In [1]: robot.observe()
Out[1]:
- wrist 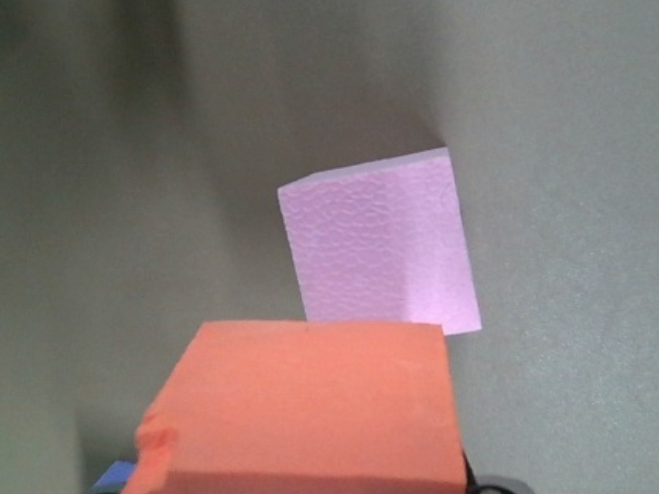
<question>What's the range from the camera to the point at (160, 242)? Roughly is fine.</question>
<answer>Around 28 cm.</answer>
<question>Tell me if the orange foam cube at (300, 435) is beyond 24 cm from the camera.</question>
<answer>No.</answer>
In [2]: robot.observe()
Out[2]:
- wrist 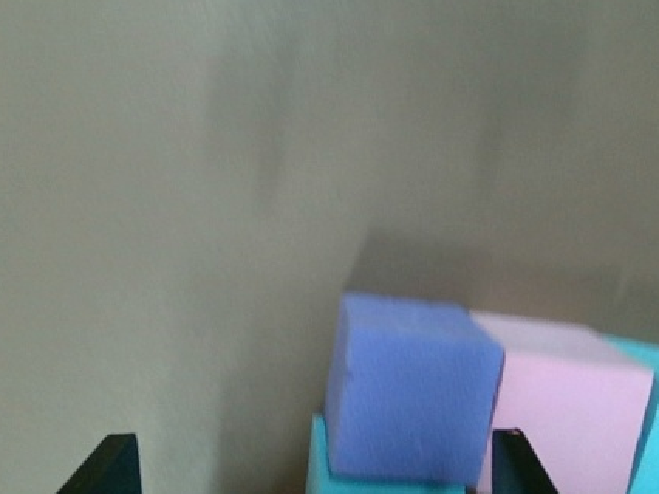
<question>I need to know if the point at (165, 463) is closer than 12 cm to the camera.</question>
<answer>No.</answer>
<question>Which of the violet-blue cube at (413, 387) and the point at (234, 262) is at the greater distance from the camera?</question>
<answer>The point at (234, 262).</answer>
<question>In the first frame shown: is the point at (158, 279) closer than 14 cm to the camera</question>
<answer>No.</answer>
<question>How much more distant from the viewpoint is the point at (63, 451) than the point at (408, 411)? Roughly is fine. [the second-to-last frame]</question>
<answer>Around 20 cm.</answer>
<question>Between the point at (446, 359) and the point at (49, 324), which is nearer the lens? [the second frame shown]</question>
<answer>The point at (446, 359).</answer>
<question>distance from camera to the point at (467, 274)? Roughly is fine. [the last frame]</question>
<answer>Around 29 cm.</answer>
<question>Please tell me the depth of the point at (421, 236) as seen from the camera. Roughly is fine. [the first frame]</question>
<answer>Around 20 cm.</answer>
